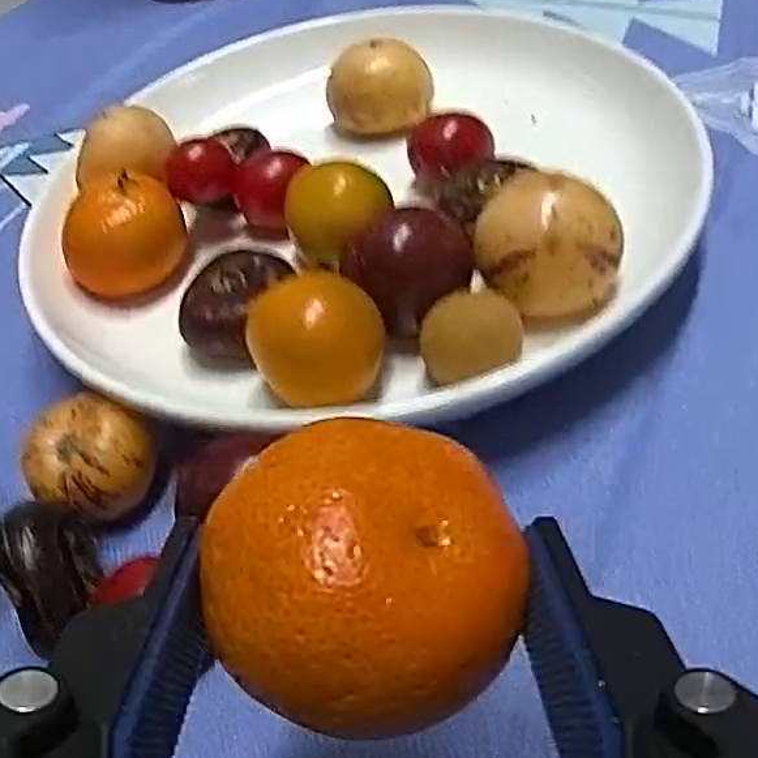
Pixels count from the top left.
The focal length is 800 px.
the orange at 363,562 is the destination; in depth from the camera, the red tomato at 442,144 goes closer
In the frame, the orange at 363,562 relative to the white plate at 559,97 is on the left.
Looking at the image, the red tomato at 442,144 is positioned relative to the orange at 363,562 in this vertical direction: up.
